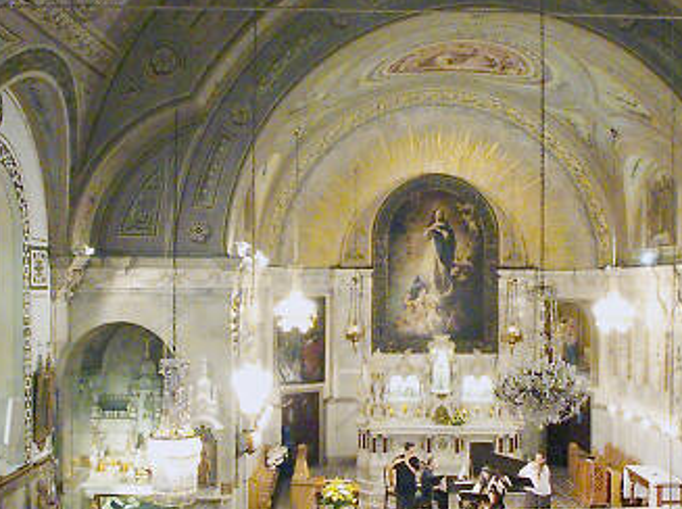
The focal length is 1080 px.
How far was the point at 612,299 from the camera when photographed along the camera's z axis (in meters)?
22.3

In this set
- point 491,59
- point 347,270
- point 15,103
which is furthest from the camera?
point 347,270

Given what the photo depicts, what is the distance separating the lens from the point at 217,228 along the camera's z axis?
18008 mm

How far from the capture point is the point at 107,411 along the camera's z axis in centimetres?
1896

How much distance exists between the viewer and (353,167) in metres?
27.0

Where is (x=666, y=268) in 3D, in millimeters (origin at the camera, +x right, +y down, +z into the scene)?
(6589, 271, 21860)

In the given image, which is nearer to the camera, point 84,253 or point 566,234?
point 84,253

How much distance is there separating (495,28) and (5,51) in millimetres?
9684

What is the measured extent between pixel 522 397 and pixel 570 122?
38.2 feet

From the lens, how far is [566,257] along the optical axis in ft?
90.4

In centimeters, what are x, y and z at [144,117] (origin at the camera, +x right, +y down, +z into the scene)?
(-315, -220, 1747)

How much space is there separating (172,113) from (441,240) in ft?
37.6

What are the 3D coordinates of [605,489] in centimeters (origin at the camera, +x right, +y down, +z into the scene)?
(548, 485, 2239)

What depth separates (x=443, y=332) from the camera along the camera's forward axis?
2748cm

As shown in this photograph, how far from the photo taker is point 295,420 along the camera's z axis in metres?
26.5

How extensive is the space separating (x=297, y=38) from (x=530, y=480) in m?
9.50

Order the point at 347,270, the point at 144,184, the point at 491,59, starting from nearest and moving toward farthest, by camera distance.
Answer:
the point at 144,184
the point at 491,59
the point at 347,270

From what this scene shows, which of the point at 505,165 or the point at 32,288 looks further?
the point at 505,165

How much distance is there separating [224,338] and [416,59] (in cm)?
773

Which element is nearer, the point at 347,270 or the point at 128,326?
the point at 128,326

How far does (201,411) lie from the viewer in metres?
17.6

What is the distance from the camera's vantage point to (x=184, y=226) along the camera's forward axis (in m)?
18.0

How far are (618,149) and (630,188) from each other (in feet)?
3.35
